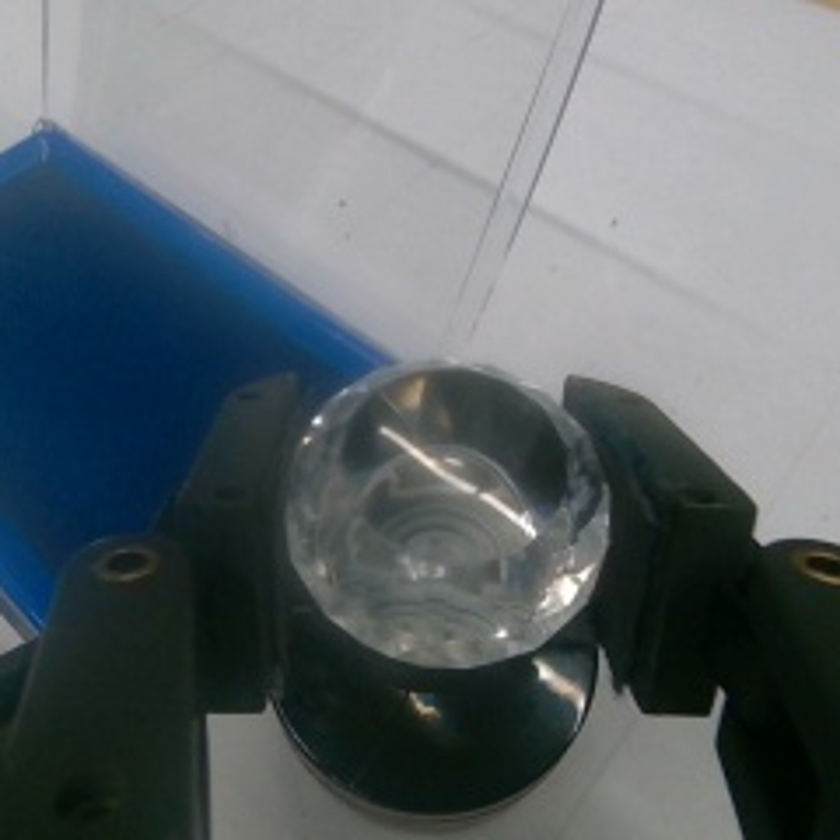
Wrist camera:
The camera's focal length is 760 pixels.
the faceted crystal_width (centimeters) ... 3.5
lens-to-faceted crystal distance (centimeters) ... 8.3
